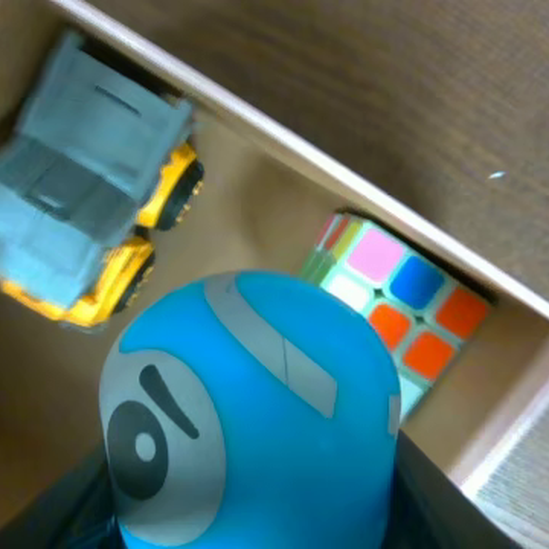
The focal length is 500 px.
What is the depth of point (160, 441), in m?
0.071
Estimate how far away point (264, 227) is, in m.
0.230
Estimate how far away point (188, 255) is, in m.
0.234
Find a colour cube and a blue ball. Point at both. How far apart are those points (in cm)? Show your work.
Colour cube: at (426, 311), depth ≈ 17.6 cm
Blue ball: at (249, 391), depth ≈ 7.0 cm
Difference in the image plane ≈ 6.6 cm
Depth difference = 17.6 - 7.0 = 10.6 cm
Total distance = √(difference in the image plane² + depth difference²) = √(6.6² + 10.6²) = 12.5 cm
